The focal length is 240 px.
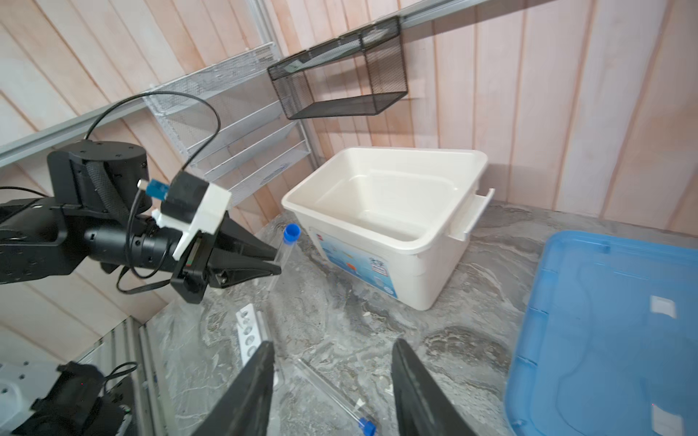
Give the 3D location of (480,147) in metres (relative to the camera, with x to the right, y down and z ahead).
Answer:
(0.313, -0.131, 0.512)

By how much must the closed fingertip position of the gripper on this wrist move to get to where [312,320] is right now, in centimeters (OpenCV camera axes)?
(-3.7, 14.2, 37.5)

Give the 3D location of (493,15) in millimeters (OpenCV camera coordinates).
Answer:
(261, -300, 392)

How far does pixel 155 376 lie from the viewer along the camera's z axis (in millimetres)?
498

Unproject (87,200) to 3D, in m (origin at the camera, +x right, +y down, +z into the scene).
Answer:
(-0.239, -0.012, 0.237)

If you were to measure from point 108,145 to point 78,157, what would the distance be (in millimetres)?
37

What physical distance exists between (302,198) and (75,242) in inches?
13.95

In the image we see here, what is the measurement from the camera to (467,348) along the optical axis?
34.7 cm

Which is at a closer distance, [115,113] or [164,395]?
[164,395]

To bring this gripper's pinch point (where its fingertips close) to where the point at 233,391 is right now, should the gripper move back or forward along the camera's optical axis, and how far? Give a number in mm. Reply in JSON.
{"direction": "back", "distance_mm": 26}

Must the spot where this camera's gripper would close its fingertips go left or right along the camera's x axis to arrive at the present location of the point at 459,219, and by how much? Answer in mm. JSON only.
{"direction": "right", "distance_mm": 172}

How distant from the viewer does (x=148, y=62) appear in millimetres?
593

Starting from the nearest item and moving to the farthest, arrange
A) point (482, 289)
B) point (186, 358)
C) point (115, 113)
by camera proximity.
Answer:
point (482, 289), point (186, 358), point (115, 113)

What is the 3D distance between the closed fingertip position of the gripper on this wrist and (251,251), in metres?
0.230

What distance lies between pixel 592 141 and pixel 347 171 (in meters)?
0.439

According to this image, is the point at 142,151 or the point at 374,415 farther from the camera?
the point at 374,415

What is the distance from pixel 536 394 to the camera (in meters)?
0.285

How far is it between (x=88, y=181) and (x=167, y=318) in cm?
51.2

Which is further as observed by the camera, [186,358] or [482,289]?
[186,358]

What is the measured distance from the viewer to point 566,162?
424mm

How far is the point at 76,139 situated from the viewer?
53.5 centimetres

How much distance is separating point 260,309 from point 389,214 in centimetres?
36.7

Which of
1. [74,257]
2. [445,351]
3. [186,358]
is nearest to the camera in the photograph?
[74,257]

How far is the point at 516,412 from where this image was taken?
0.914ft

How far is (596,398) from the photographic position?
10.53 inches

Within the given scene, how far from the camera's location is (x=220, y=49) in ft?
2.249

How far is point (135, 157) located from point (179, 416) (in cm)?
42.0
